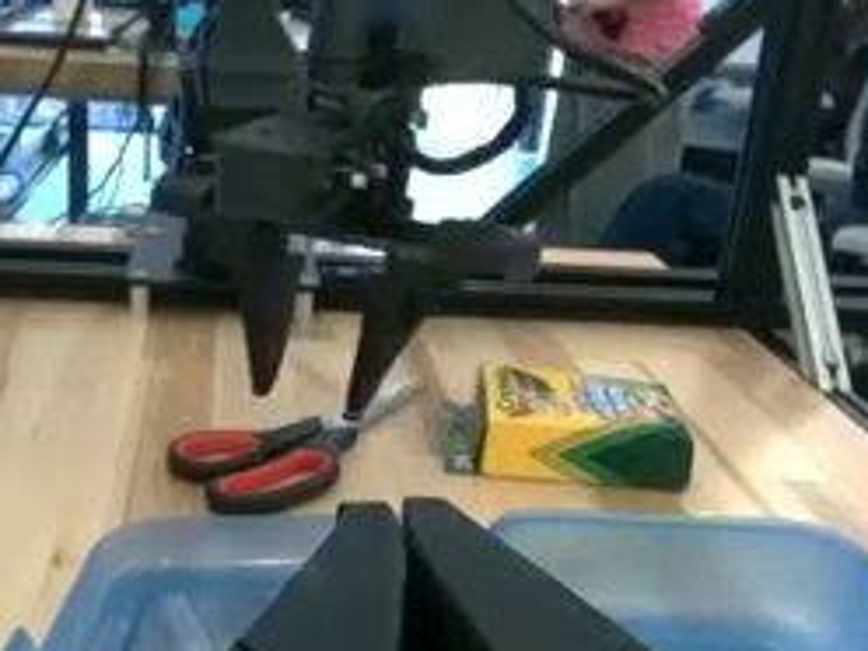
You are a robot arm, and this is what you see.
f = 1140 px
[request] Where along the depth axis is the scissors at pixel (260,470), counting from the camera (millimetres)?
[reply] 521
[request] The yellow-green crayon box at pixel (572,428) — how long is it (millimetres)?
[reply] 117
